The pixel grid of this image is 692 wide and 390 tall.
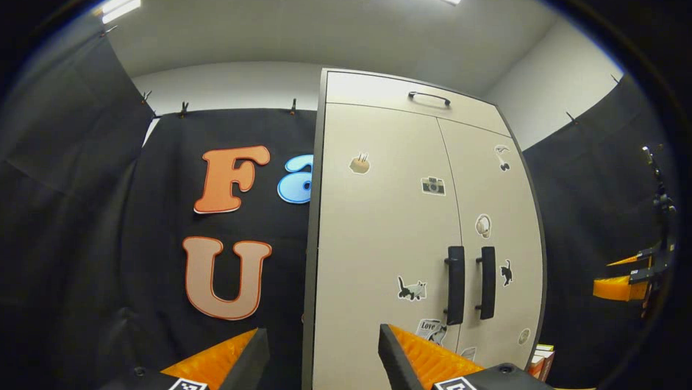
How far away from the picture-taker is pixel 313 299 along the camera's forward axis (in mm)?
313

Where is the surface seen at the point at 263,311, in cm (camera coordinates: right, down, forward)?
(-26.2, 42.4, 63.8)

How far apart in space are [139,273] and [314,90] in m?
1.860

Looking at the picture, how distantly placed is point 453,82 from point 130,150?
2.746m

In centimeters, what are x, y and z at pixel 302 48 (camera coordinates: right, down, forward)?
(-35.0, -158.7, 179.9)

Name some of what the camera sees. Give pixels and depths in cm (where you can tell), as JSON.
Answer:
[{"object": "black cloth wall", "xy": [72, 249]}, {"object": "cabinet", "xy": [381, 263], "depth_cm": 35.0}]

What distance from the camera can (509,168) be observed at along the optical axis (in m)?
0.474

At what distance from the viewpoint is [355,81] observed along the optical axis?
0.543 metres

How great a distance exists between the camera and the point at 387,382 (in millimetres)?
267

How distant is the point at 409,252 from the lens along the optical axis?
363 millimetres

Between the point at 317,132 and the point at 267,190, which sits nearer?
the point at 317,132

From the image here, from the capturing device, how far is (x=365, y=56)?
1.908 meters

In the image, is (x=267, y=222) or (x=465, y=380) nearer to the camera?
(x=465, y=380)

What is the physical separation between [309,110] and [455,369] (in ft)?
3.691

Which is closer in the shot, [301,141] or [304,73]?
[301,141]

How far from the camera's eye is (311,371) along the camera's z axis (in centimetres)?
26.4

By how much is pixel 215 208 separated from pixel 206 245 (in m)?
0.148

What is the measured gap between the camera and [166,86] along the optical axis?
157.5 cm
